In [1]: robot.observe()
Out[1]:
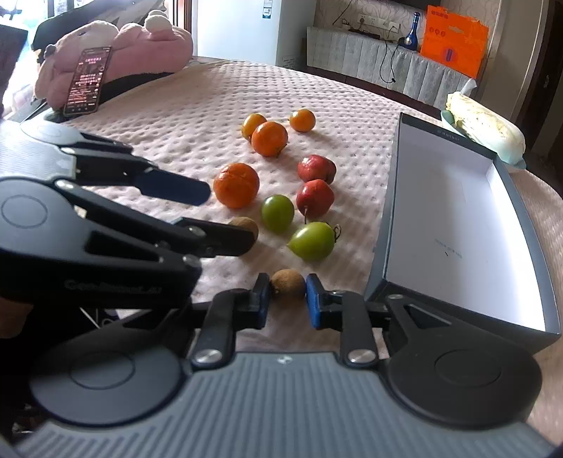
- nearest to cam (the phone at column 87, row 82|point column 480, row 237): Point column 480, row 237
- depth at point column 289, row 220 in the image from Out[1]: 8.0 inches
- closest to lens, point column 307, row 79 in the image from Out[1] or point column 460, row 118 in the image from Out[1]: Point column 460, row 118 in the image from Out[1]
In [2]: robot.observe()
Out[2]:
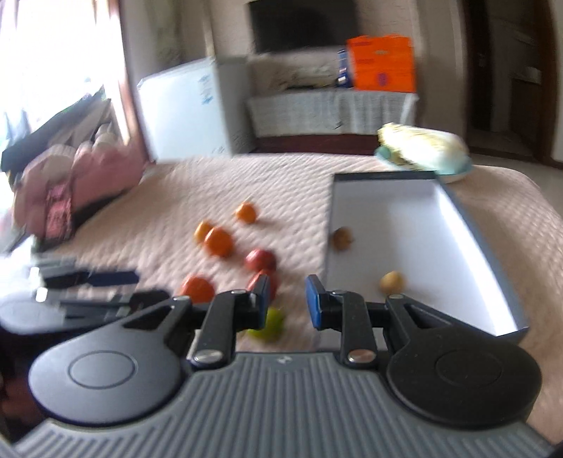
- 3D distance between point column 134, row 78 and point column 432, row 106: 103.5 inches
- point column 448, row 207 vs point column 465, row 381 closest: Point column 465, row 381
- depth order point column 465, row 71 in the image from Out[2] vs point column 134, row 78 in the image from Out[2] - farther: Point column 134, row 78 in the image from Out[2]
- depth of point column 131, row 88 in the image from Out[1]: 16.7 inches
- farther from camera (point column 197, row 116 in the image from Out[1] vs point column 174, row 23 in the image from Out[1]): Point column 174, row 23 in the image from Out[1]
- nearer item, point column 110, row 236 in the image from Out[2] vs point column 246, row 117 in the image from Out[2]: Point column 110, row 236 in the image from Out[2]
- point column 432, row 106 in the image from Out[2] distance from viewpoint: 65.6 inches
